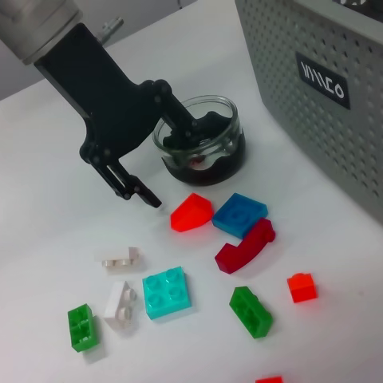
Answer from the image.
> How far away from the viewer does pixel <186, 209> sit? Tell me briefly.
39.3 cm, roughly.
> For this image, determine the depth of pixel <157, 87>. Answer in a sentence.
It's 36.6 cm away.
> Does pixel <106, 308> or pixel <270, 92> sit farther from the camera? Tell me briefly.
Probably pixel <270, 92>.
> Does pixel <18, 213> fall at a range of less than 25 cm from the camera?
No.
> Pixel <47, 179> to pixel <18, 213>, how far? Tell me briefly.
Around 5.0 cm, point to point.
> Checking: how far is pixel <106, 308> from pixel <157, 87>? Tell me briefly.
Looks like 16.8 cm.
